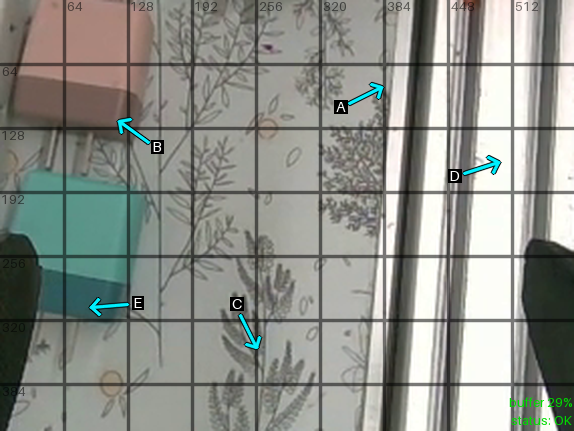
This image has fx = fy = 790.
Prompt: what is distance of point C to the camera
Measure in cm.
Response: 28.6 cm

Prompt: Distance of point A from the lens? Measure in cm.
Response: 29.6 cm

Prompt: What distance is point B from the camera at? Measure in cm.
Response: 26.7 cm

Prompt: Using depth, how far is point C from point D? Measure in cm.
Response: 11.3 cm

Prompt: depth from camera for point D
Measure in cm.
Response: 29.6 cm

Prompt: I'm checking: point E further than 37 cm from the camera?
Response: No

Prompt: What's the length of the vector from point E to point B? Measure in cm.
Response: 6.3 cm

